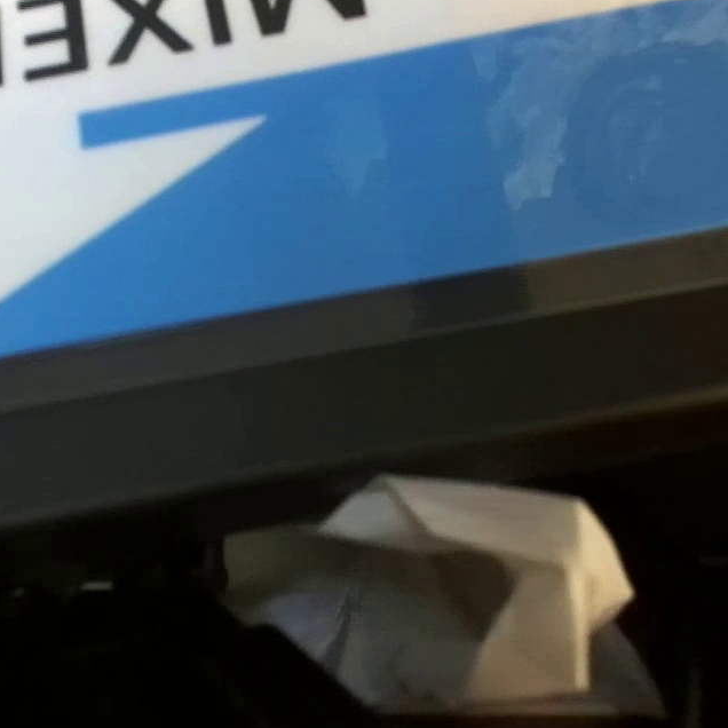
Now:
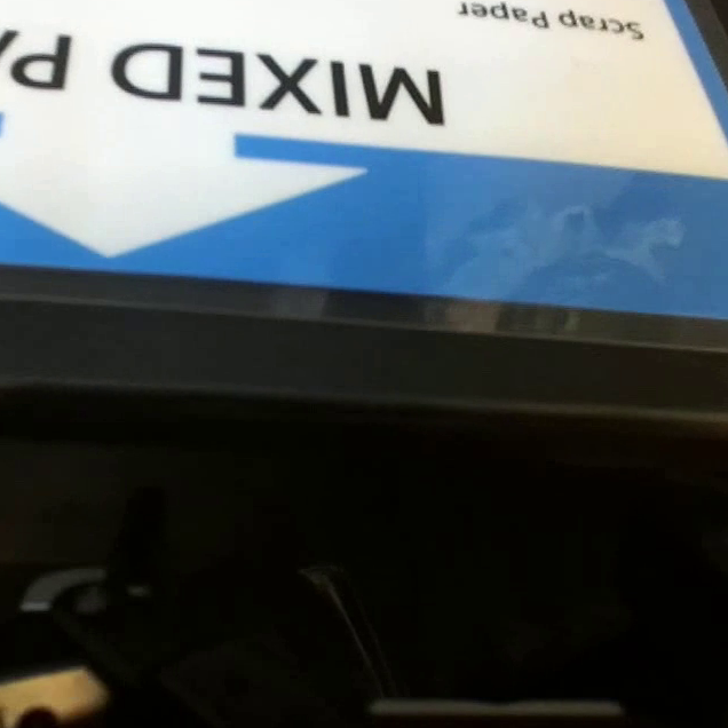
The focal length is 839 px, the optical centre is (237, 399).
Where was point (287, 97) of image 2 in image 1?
[145, 38]
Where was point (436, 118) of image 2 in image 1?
[354, 7]
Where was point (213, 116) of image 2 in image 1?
[48, 95]
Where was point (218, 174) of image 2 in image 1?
[62, 181]
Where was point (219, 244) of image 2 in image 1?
[74, 286]
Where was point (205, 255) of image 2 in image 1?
[59, 309]
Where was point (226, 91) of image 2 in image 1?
[61, 53]
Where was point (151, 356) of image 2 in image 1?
[3, 477]
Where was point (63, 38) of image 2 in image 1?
out of view
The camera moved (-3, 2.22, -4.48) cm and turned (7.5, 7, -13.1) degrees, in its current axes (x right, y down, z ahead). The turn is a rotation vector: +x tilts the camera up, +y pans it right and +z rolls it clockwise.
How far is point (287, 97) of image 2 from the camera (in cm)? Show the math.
In image 1: (145, 38)
Lens distortion: small
Without the rotation = (145, 38) rotated by (-7.5, -7, 13.1) degrees = (117, 135)
Disparity in x = 117 - 287 = -170 px
Pixels from centre = 117 - 237 = -120 px
Depth = (focal length · move right - pixels from centre · move ahead) / disparity = (839 · (-3) - (-120) · (-4.48)) / (-170) = (-2517 - 537.6) / (-170) = -3054.6 / (-170) = 18.0 cm
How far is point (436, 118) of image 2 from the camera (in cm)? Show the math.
In image 1: (354, 7)
Lens distortion: small
Without the rotation = (354, 7) rotated by (-7.5, -7, 13.1) degrees = (317, 160)
Disparity in x = 317 - 436 = -119 px
Pixels from centre = 317 - 237 = 80 px
Depth = (focal length · move right - pixels from centre · move ahead) / disparity = (839 · (-3) - 80 · (-4.48)) / (-119) = (-2517 - (-358.4)) / (-119) = -2158.6 / (-119) = 18.1 cm
